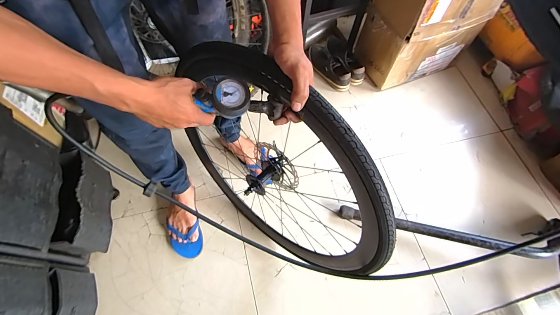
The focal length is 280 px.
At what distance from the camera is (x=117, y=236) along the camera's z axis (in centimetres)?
95.3

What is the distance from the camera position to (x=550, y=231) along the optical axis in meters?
0.964

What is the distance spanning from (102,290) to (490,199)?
55.57 inches

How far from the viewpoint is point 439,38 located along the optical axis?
108.4cm

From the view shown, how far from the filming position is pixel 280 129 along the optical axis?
1167 millimetres

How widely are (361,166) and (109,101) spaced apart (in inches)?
15.14

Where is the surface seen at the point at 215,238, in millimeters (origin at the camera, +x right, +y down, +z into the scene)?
(-223, 282, 967)

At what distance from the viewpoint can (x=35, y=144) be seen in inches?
29.85

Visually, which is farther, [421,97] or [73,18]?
[421,97]

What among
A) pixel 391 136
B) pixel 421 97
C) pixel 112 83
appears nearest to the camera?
pixel 112 83

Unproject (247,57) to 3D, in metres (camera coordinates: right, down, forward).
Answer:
(-0.057, -0.176, 0.490)

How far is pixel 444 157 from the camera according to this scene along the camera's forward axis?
3.803 feet

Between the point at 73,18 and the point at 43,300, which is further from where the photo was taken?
the point at 43,300

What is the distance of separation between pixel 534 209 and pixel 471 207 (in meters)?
0.231

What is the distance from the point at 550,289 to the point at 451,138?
61.6 cm

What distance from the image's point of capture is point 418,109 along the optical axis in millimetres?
1285

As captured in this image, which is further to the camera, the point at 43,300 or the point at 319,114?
the point at 43,300

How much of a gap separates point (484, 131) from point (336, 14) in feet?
2.697

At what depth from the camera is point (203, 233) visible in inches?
38.18

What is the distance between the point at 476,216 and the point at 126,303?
1.240 meters

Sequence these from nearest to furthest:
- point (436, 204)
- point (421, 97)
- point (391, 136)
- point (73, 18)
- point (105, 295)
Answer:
point (73, 18) → point (105, 295) → point (436, 204) → point (391, 136) → point (421, 97)

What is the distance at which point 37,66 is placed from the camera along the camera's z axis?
0.326 meters

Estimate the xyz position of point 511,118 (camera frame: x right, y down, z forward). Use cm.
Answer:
(101.9, -17.2, 122.2)
